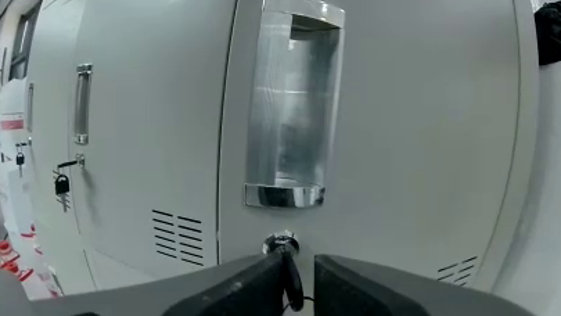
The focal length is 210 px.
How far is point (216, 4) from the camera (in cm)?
18.0
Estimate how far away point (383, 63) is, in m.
0.167
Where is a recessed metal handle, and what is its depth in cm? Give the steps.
Pixel: (294, 107)
Opposite edges: (252, 98), (337, 108)
Span in the image = √((337 - 252)² + (108 - 98)²) = 86 px
Real span ≈ 7.7 cm
Distance from the camera = focal length × real span / span in the image = 210 × 7.7 / 86 = 18.8 cm
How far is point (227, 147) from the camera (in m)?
0.193
